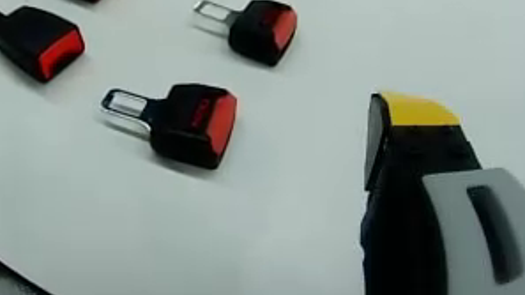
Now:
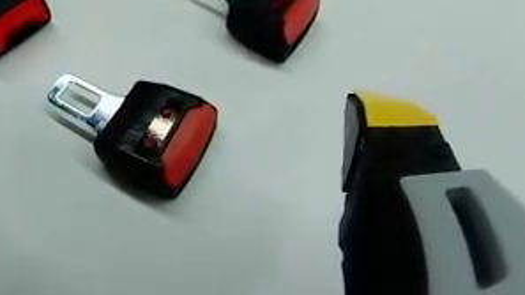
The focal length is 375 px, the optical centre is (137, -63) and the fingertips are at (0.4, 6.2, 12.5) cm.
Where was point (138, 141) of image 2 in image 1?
[185, 124]
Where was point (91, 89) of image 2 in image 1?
[135, 98]
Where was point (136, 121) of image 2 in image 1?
[180, 111]
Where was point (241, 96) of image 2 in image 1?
[249, 92]
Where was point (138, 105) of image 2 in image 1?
[178, 100]
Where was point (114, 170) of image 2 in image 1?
[163, 154]
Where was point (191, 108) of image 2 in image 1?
[220, 98]
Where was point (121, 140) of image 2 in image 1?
[170, 126]
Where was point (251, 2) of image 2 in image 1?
[246, 24]
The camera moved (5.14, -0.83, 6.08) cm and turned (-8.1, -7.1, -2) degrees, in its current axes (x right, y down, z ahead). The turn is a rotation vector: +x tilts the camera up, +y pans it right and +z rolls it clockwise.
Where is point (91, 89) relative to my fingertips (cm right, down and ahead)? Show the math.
Same point in image 1: (135, 98)
Lens distortion: noticeable, but triangulation still works here
With the camera's turn undone = (135, 98) rotated by (8.1, 7.1, 2) degrees = (176, 40)
Shift in x = 176 − 91 = 85 px
Pixels from centre = 176 − 137 = 39 px
Depth = (focal length × move right − pixels from centre × move ahead) ÷ shift = (375 × 5.14 − 39 × 6.08) ÷ 85 = (1927.5 − 237.12) ÷ 85 = 1690.38 ÷ 85 = 19.9 cm
Right of the camera ≈ -2.6 cm
Down from the camera ≈ 8.6 cm
From the fingertips = (right, down, depth) − fingertips = (-2.6, 8.6, 19.9) − (0.4, 6.2, 12.5) = (-3.0, 2.4, 7.4) cm
Between the fingers? no
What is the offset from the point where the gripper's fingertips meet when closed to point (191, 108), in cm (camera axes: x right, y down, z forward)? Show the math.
Same point in image 1: (220, 98)
Lens distortion: noticeable, but triangulation still works here
With the camera's turn undone = (220, 98) rotated by (8.1, 7.1, 2) degrees = (260, 46)
Shift in x = 260 − 191 = 69 px
Pixels from centre = 260 − 137 = 123 px
Depth = (focal length × move right − pixels from centre × move ahead) ÷ shift = (375 × 5.14 − 123 × 6.08) ÷ 69 = (1927.5 − 747.84) ÷ 69 = 1179.66 ÷ 69 = 17.1 cm
Right of the camera ≈ 2.7 cm
Down from the camera ≈ 8.5 cm
From the fingertips = (right, down, depth) − fingertips = (2.7, 8.5, 17.1) − (0.4, 6.2, 12.5) = (2.3, 2.3, 4.6) cm
Between the fingers? no
